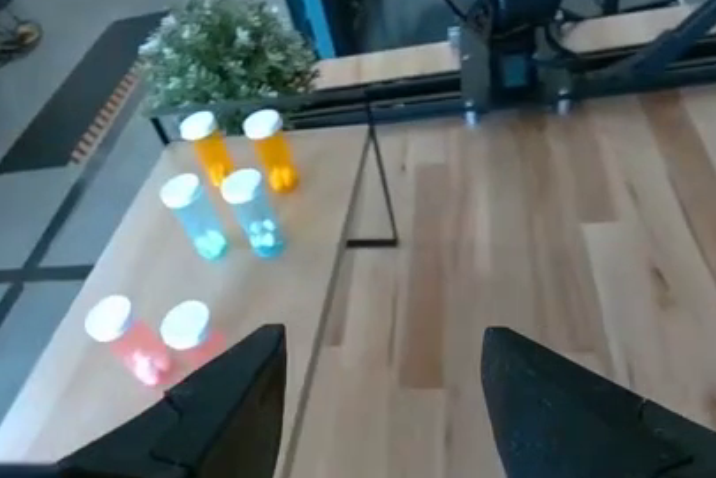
If this image were mirrored left-to-right, would the orange bottle at (262, 123) then be to the left or right of the pink bottle at (114, 326)?
a) left
b) right
Answer:
a) left
Which way, left or right in the camera view, would the pink bottle at (114, 326) need to slide to close the horizontal gap with the orange bottle at (262, 123)?
a) right
b) left
Answer:
a) right
